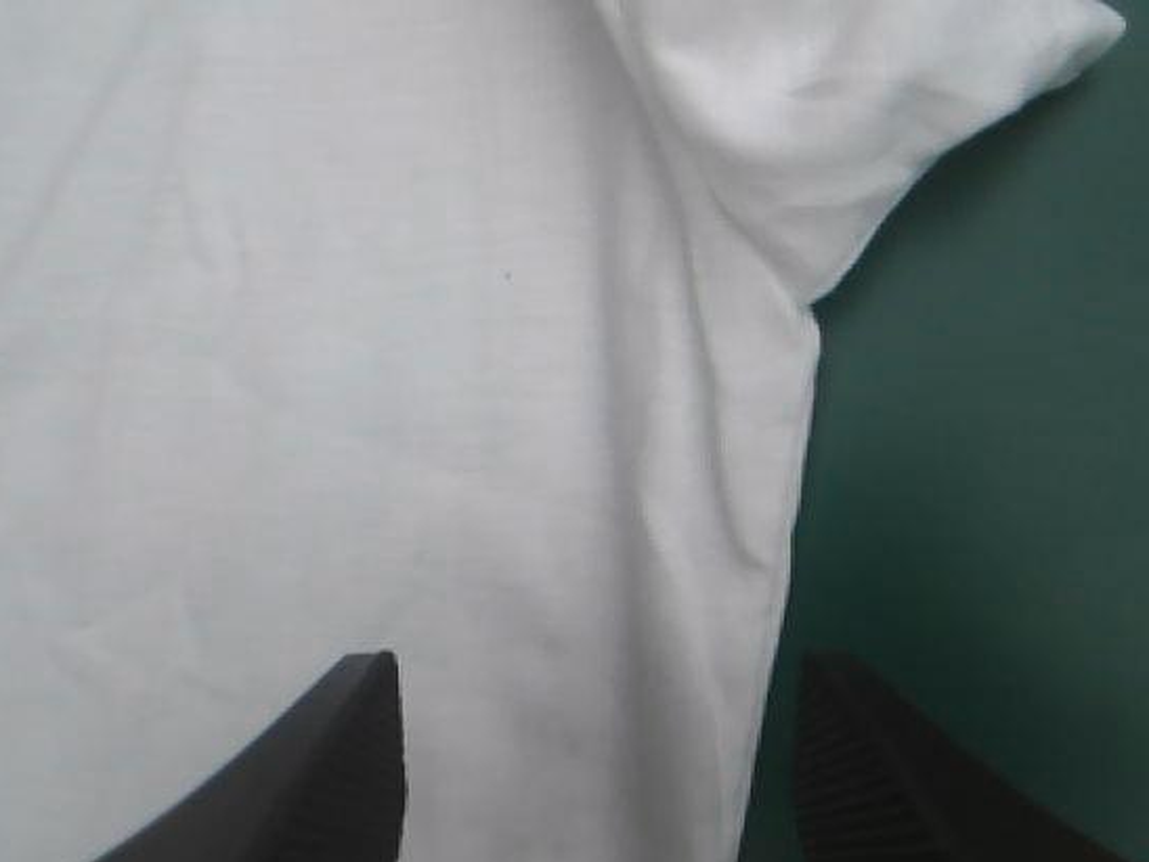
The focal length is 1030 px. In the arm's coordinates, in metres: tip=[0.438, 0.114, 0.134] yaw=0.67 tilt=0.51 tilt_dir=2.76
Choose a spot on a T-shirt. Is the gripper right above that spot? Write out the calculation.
T-shirt: at (344, 326)
Where the gripper would land: (668, 671)
Gap right in the picture ≈ -0.061 m
Gap up in the picture ≈ 0.060 m
Picture right, in the arm's axes = (cos(yaw), sin(yaw)) = (cos(0.67), sin(0.67)) = (0.784, 0.621)
Picture up, in the arm's axes = (-sin(yaw), cos(yaw)) = (-0.621, 0.784)
Move = gap right × picture right + gap up × picture up = -0.061 × (0.784, 0.621) + 0.060 × (-0.621, 0.784) = (-0.085, 0.009) m
New position = tip + move = (0.438, 0.114) + (-0.085, 0.009) = (0.353, 0.123) m
Length of the move = √((-0.085)² + 0.009²) = 0.085 m
Lined up (within 0.02 m)? 0.085 ≥ 0.02, so no
